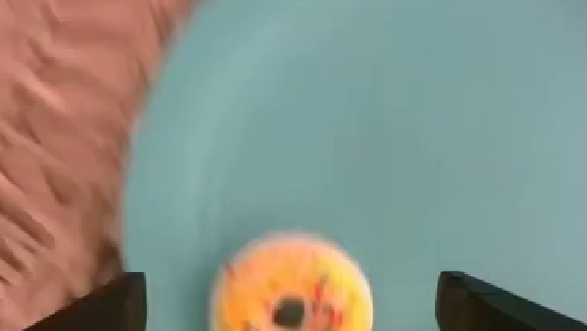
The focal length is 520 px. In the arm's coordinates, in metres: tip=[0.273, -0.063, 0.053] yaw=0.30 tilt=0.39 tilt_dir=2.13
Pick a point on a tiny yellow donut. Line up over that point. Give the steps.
Tiny yellow donut: at (291, 323)
Where the gripper would land: (306, 277)
Error right in the image: about -0.004 m
Error up in the image: about -0.014 m
Image right, in the arm's axes = (cos(yaw), sin(yaw)) = (cos(0.30), sin(0.30)) = (0.955, 0.296)
Image up, in the arm's axes = (-sin(yaw), cos(yaw)) = (-0.296, 0.955)
Move = error right * image right + error up * image up = -0.004 * (0.955, 0.296) + (-0.014) * (-0.296, 0.955) = (0.000, -0.015) m
Target = tip + move = (0.273, -0.063) + (0.000, -0.015) = (0.273, -0.078) m
Distance to move = sqrt(0.000^2 + (-0.015)^2) = 0.015 m
Already lined up (within 0.02 m)? 0.015 < 0.02, so yes
